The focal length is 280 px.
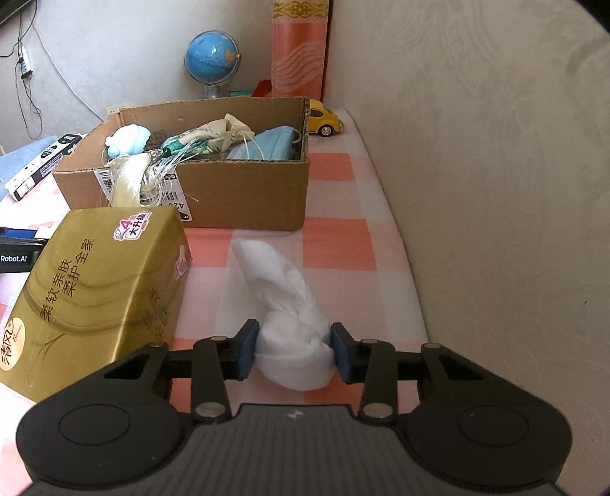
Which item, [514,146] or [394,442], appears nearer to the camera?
[394,442]

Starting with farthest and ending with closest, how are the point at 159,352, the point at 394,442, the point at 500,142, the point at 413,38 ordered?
the point at 413,38, the point at 500,142, the point at 159,352, the point at 394,442

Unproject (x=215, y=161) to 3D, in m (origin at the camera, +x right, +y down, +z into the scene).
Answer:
(-0.053, -0.066, 0.174)

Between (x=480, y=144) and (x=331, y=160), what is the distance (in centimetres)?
20.0

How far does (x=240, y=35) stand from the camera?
85.4 cm

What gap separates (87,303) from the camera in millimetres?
109

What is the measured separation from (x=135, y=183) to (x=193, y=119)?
5.90 inches

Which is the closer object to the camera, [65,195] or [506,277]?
[506,277]

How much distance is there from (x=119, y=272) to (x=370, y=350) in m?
0.121

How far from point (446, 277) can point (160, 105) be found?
0.325 m

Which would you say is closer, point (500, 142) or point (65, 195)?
point (500, 142)

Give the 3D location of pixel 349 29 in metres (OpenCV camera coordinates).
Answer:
(0.099, -0.424, 0.385)

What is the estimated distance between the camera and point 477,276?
12.9 cm

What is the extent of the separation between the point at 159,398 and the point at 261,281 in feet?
0.296

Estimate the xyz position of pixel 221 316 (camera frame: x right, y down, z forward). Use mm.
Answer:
(-48, 36, 177)

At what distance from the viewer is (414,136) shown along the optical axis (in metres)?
0.202

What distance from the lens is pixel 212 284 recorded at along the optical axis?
0.193 meters

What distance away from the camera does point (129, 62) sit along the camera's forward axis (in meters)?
0.859

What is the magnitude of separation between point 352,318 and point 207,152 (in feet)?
0.527

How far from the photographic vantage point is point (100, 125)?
231 millimetres

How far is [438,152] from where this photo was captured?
167 mm

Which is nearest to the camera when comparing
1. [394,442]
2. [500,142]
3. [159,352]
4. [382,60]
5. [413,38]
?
[394,442]

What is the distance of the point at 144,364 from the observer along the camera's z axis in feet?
0.253
